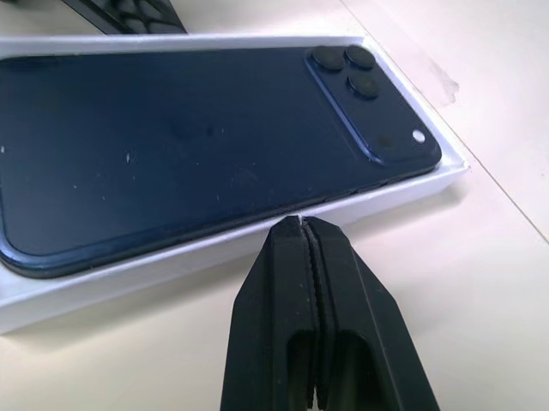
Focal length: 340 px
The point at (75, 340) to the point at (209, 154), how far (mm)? about 69 millimetres
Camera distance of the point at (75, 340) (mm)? about 99 millimetres
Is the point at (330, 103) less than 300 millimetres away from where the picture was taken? yes
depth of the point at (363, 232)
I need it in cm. about 14.0 centimetres
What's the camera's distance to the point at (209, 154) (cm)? about 11.1 centimetres
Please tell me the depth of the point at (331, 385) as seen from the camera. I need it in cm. about 6.1 centimetres
